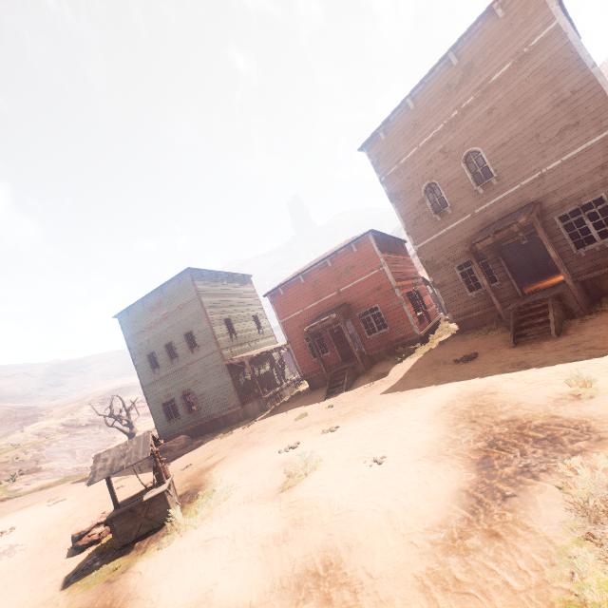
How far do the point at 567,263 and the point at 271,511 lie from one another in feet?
42.0

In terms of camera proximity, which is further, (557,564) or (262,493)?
(262,493)

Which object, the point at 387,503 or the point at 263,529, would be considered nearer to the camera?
the point at 387,503

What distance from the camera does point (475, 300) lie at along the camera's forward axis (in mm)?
13812

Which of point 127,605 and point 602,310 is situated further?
point 602,310

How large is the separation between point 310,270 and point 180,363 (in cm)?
1174

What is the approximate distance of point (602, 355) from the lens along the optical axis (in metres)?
6.44

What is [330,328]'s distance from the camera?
18.4 metres

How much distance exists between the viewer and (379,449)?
6.65 metres

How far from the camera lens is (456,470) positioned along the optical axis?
4.70m

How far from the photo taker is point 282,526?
5301 millimetres

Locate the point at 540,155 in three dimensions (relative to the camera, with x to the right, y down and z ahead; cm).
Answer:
(854, -538, 1100)

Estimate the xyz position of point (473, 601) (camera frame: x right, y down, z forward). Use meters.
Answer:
(1.52, 2.67, 2.73)

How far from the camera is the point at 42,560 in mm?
9555

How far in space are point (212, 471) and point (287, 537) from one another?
706 centimetres

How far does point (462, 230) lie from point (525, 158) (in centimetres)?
332

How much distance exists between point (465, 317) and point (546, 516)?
479 inches

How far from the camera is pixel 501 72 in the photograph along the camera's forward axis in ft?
36.9

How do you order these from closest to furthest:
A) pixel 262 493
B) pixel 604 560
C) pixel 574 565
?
pixel 604 560
pixel 574 565
pixel 262 493

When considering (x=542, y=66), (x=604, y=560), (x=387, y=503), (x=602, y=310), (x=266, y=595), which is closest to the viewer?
(x=604, y=560)

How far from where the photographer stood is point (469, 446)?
5223 mm

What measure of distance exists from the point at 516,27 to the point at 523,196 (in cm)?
575

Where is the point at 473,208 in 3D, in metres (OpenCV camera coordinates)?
(7.25, -4.08, 13.00)
